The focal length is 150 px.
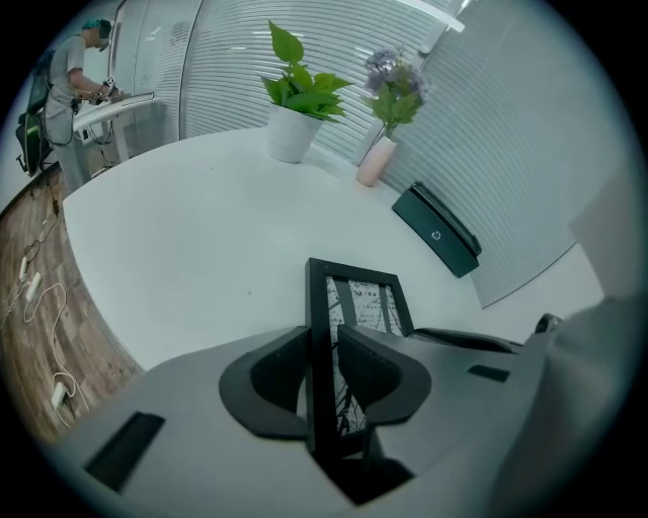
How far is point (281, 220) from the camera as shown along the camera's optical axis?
0.555 feet

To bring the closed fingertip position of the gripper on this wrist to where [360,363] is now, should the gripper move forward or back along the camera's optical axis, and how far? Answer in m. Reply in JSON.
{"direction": "back", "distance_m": 0.031}

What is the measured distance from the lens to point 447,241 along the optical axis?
0.277m

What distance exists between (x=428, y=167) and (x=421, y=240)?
292 mm

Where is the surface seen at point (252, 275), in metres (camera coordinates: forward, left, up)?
(0.118, 0.058, -0.016)

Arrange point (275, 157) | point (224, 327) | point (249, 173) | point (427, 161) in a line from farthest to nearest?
point (427, 161) → point (275, 157) → point (249, 173) → point (224, 327)

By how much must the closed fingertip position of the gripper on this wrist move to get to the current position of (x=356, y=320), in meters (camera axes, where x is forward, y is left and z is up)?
(0.023, -0.023, -0.005)

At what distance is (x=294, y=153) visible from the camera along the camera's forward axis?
0.258m

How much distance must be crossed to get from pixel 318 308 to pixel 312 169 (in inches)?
11.16

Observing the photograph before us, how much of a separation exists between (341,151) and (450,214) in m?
0.394

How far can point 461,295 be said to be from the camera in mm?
253

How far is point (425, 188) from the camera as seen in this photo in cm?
39.0

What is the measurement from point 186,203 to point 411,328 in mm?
270

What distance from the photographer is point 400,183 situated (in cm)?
46.2

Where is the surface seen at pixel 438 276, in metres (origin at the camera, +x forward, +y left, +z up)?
(0.249, -0.220, -0.038)

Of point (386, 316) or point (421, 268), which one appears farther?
point (421, 268)

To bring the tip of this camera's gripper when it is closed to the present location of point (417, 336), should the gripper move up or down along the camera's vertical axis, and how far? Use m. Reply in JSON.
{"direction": "down", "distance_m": 0.025}

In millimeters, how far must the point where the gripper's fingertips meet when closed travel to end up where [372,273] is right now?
71

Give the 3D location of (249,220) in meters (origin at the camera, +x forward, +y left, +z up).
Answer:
(0.150, 0.078, 0.039)

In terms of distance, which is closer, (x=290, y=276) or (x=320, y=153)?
(x=290, y=276)

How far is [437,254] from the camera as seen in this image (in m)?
0.299

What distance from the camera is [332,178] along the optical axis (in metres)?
0.304

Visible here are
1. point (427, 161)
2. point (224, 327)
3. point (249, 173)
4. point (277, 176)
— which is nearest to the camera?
point (224, 327)

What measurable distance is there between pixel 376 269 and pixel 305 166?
0.825 ft

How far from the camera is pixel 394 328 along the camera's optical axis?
138 millimetres

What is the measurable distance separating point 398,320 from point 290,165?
0.308 meters
